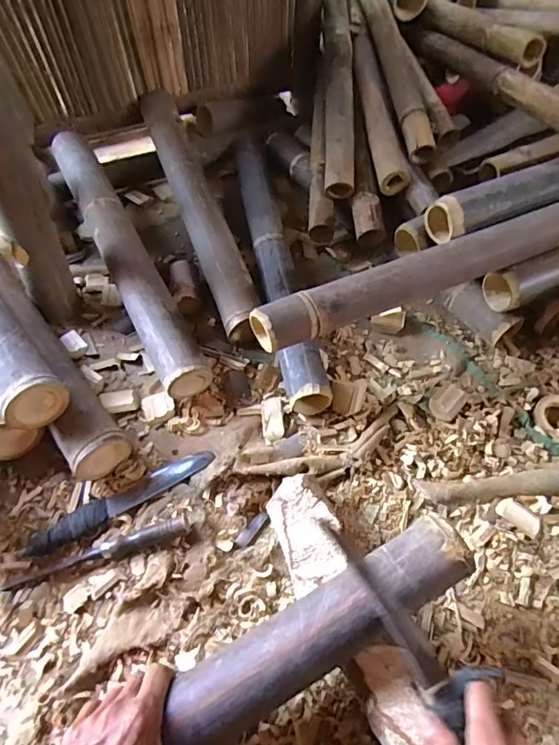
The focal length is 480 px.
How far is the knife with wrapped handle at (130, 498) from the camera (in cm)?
64.4
